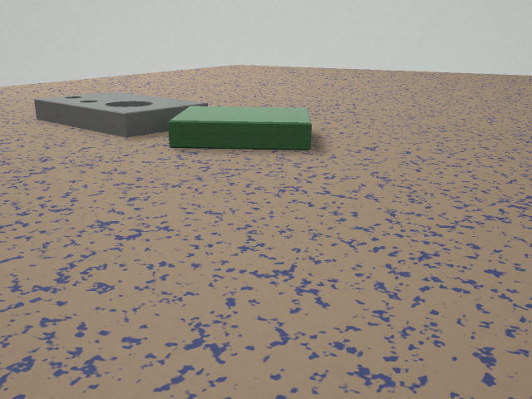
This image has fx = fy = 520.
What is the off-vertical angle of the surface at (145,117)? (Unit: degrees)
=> 0
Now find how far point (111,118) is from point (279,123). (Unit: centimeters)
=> 10
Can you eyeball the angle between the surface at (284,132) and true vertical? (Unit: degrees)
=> 0
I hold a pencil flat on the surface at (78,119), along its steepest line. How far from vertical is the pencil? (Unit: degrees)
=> 0
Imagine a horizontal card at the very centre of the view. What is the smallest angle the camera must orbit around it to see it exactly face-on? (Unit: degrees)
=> 73
